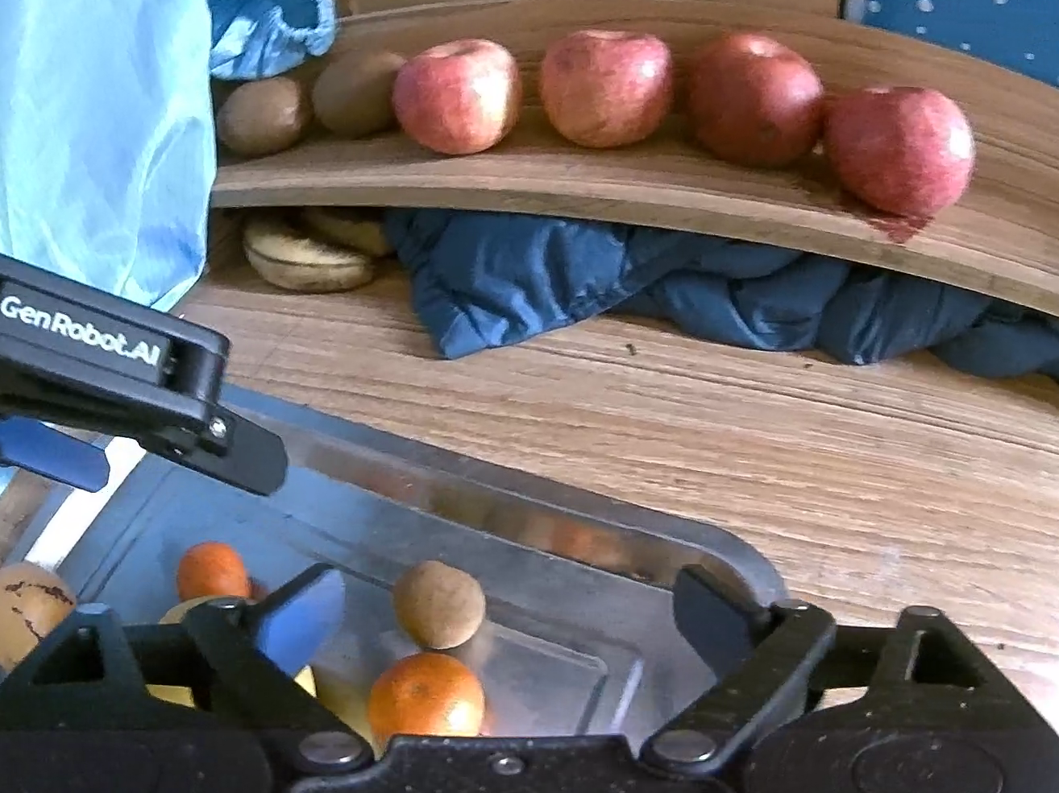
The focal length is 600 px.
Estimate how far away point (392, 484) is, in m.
0.225
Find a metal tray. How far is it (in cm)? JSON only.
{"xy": [728, 559], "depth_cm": 18.0}
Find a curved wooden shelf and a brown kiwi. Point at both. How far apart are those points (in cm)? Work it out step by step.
Curved wooden shelf: at (583, 184), depth ≈ 24.7 cm
Brown kiwi: at (439, 605), depth ≈ 17.4 cm
Offset across the image ≈ 16.8 cm
Depth offset = 24.7 − 17.4 = 7.3 cm
Distance = √(offset across the image² + depth offset²) = √(16.8² + 7.3²) = 18.3 cm
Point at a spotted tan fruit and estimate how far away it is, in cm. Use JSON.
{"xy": [22, 603], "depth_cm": 16.6}
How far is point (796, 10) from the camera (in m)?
0.230
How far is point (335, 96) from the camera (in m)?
0.294
